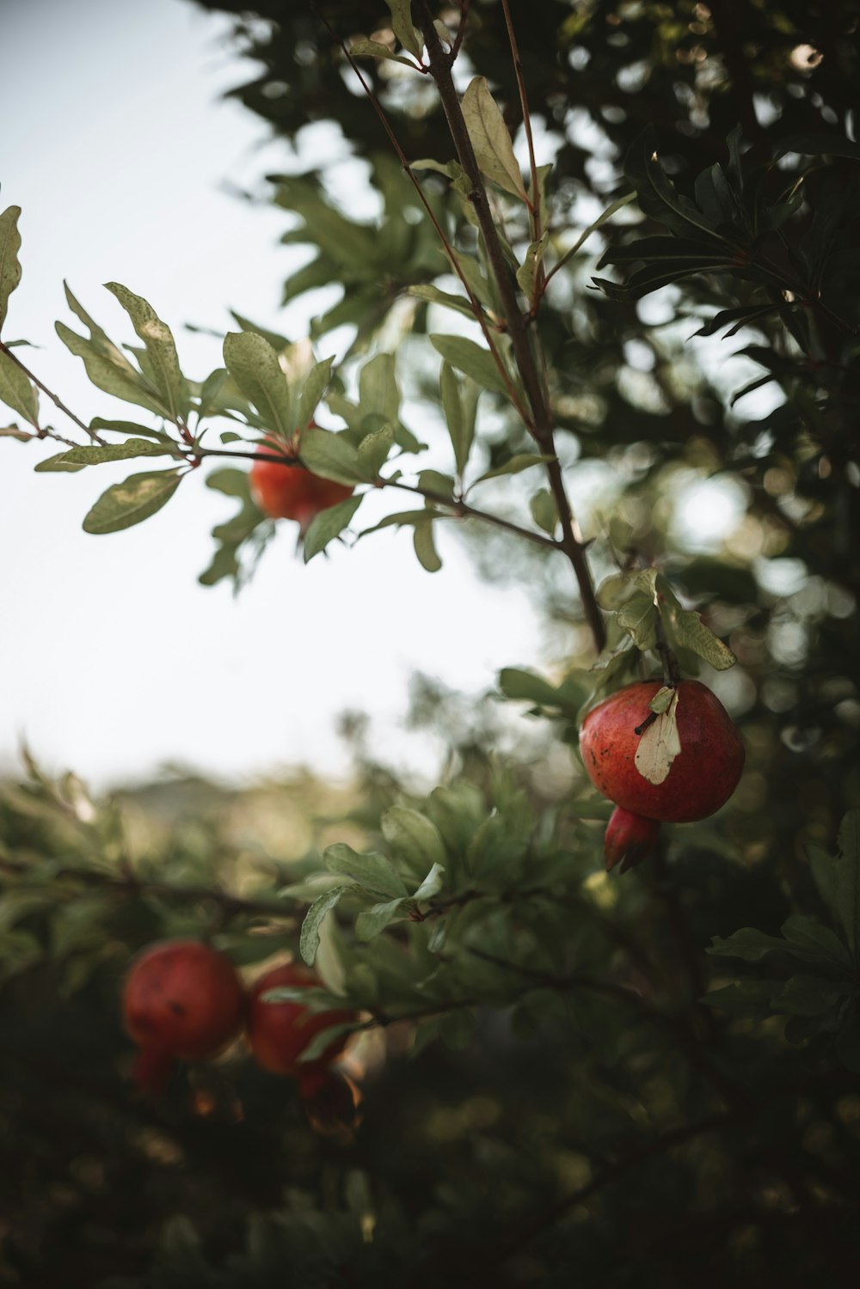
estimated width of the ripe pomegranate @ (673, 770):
2.7 inches
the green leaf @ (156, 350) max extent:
2.6 inches
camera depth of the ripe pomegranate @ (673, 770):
16.0 inches
